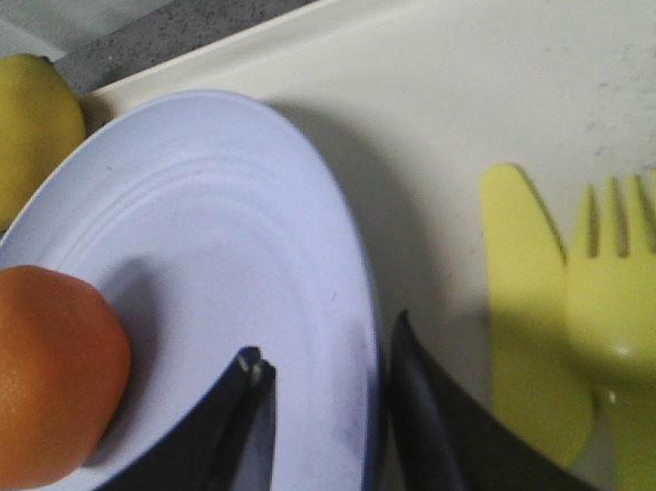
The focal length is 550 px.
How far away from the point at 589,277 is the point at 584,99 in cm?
4.9

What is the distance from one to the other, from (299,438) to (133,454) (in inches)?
2.81

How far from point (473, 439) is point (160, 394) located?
13.9 centimetres

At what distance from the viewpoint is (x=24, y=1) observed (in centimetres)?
32.1

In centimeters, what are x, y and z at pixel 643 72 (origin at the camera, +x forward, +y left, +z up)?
(13.7, -7.7, 4.2)

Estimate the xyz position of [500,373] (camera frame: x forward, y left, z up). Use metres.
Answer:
(0.131, -0.040, -0.030)

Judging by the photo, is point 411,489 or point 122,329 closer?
point 411,489

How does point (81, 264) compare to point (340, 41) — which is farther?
point (81, 264)

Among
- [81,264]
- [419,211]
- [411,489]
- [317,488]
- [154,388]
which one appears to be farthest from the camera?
[81,264]

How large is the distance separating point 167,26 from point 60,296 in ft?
0.537

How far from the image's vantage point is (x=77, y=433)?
17.5cm

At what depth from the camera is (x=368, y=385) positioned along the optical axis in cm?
11.4

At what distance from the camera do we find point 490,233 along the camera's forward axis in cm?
14.4

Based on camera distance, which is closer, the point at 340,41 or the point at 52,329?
the point at 52,329

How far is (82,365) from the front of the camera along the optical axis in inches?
6.87

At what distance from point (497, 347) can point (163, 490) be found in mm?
90

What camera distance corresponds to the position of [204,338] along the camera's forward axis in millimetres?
186

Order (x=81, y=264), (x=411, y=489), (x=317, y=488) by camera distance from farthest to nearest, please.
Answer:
(x=81, y=264)
(x=317, y=488)
(x=411, y=489)

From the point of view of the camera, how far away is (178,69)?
24.7cm

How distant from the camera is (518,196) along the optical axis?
0.464 ft

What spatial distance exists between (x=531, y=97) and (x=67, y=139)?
0.214 metres

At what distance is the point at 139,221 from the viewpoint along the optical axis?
22.9 cm

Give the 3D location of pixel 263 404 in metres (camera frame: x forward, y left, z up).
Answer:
(0.102, 0.012, -0.029)
